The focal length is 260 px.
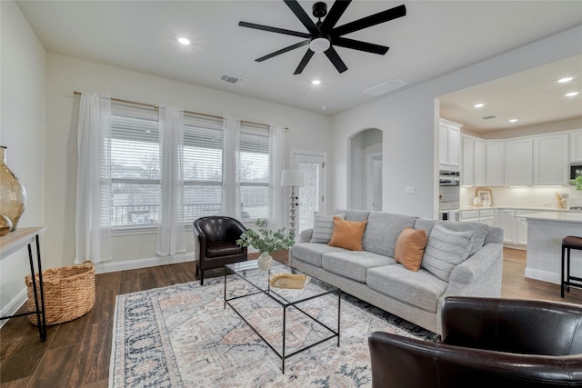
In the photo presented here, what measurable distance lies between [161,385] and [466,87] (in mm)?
4752

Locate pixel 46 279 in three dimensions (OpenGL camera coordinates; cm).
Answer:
(-236, -83, -247)

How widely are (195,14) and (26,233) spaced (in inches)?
96.0

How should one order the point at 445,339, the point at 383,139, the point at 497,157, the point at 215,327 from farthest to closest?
the point at 497,157
the point at 383,139
the point at 215,327
the point at 445,339

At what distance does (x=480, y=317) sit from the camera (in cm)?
121

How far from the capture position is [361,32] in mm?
2887

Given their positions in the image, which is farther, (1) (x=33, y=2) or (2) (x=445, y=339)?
(1) (x=33, y=2)

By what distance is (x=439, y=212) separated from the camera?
454 centimetres

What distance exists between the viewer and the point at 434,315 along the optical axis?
195cm

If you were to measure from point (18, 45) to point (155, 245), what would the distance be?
279 cm

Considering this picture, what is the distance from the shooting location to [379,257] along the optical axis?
2.83 meters

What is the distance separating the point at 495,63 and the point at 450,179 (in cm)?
198

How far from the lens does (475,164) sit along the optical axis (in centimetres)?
593

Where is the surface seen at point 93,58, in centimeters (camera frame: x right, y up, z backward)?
(-274, 187, -354)

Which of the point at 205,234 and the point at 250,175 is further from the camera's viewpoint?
the point at 250,175

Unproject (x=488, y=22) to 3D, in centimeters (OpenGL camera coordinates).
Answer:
(208, 181, -269)

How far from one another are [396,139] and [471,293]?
3.15 meters

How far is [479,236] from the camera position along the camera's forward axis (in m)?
2.36

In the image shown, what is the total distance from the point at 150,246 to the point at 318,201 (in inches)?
138

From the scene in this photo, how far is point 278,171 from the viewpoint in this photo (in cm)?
509

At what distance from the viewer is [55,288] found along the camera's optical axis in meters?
2.24

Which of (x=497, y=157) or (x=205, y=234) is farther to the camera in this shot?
(x=497, y=157)

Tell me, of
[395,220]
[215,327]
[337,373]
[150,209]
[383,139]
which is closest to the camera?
[337,373]
